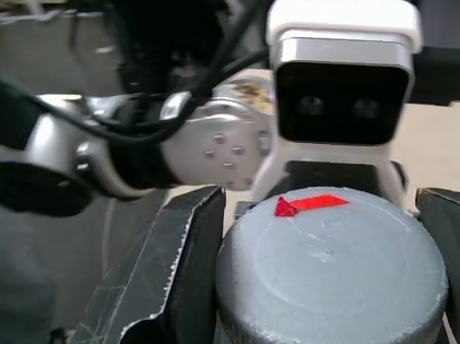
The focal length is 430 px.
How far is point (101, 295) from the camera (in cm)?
6.2
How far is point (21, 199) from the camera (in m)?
0.27
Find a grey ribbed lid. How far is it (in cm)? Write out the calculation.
Pixel: (328, 283)
Edges: (219, 258), (439, 319)
Apparent size = √((439 - 219)² + (319 - 258)²) = 228 px
Physical size ≈ 4.3 cm
Distance from the camera = focal length × physical size / apparent size = 430 × 4.3 / 228 = 8.1 cm
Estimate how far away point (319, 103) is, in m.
0.14
